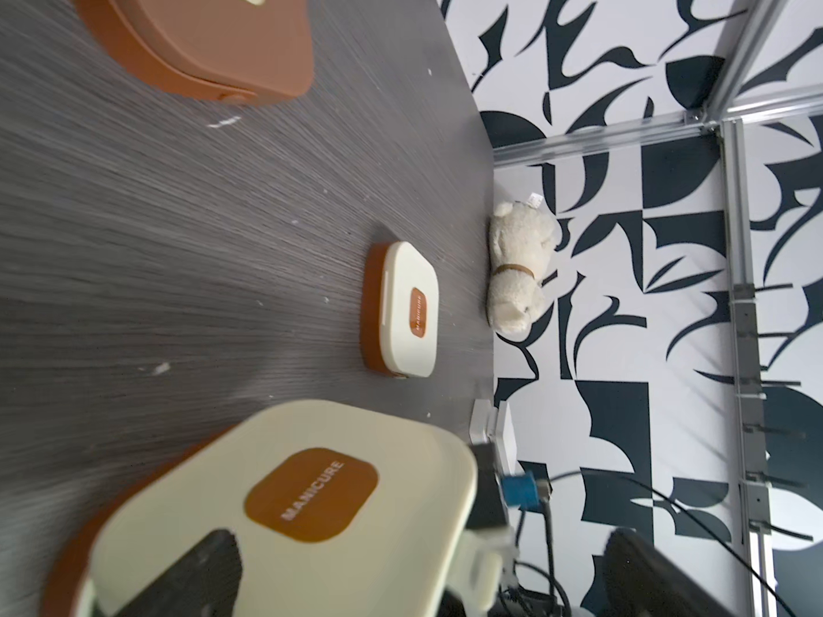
With respect to the gripper tips, the lateral displacement of the brown case near 228,51 is 3 inches left.
Along the gripper's pointing direction, the orange label near 417,320 lies ahead of the fingertips by 10 inches.
To be aimed dead at the brown case near 228,51, I should move in my camera view up.
